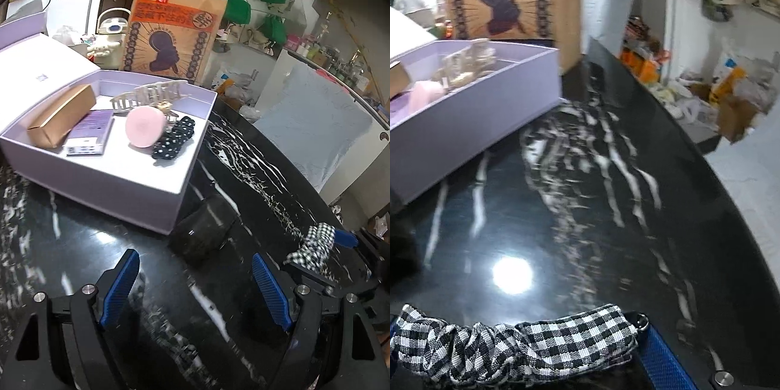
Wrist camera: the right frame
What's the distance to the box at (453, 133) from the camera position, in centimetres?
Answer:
19.2 centimetres
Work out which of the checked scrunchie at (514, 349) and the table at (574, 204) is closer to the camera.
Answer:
the checked scrunchie
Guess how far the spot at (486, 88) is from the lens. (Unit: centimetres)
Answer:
20.2 centimetres
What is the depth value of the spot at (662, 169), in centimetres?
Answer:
21.6 centimetres
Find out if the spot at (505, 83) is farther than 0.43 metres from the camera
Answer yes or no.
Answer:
no
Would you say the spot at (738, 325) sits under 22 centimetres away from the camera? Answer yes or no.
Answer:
yes
